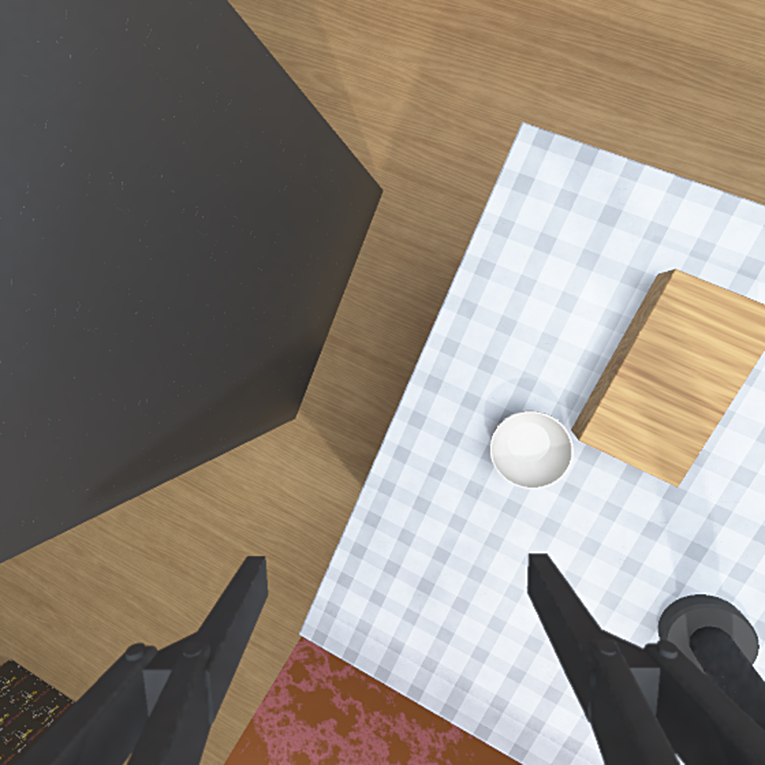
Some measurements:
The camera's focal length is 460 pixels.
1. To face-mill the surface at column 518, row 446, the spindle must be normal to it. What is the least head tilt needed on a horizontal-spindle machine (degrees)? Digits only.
90
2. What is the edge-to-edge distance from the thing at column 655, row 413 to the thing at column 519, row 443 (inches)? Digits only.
0.2
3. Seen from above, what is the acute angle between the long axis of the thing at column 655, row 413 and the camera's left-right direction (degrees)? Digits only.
66
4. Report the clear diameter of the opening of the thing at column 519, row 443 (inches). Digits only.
3.2
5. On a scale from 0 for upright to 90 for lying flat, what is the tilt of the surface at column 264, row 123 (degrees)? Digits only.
0
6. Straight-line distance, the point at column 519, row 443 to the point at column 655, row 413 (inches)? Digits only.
5.4
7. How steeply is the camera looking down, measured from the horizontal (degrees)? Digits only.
75
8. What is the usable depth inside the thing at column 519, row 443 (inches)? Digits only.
1.4
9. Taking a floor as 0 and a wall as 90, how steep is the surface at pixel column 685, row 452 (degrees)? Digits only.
0
